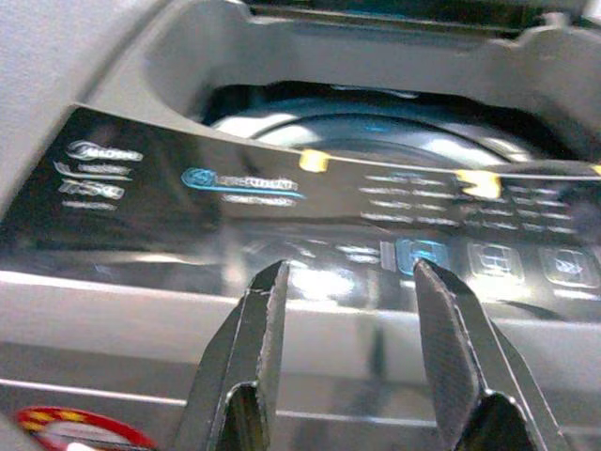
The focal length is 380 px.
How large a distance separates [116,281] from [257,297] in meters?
0.079

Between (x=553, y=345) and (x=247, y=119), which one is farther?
(x=247, y=119)

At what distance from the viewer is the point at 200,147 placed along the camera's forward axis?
18.4cm

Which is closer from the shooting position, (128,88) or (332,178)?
(332,178)

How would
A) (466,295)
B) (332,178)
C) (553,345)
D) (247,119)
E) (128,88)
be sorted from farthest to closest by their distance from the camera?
1. (247,119)
2. (128,88)
3. (332,178)
4. (553,345)
5. (466,295)

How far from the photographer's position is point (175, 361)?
0.453ft

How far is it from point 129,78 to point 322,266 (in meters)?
0.174

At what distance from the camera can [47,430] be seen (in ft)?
0.585

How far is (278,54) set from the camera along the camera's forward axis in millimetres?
401

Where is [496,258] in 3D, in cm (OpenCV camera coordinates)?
(7.7, 1.3, 15.2)

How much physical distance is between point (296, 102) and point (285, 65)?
2.55 inches

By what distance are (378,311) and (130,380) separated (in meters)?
0.098

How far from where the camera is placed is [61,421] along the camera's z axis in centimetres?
17.1

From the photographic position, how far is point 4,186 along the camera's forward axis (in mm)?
160

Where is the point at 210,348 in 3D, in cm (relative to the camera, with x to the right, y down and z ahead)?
(-1.8, 2.4, 7.5)

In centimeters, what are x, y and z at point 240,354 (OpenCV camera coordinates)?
(-1.2, 2.4, 7.1)

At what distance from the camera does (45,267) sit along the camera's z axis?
0.460 feet

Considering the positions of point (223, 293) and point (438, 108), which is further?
point (438, 108)

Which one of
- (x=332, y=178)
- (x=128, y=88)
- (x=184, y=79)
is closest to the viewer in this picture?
(x=332, y=178)

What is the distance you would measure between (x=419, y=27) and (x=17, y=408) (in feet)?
1.450

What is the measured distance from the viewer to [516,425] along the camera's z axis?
0.061 meters

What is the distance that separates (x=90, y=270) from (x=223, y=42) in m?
0.306

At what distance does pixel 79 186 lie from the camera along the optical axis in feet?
0.535
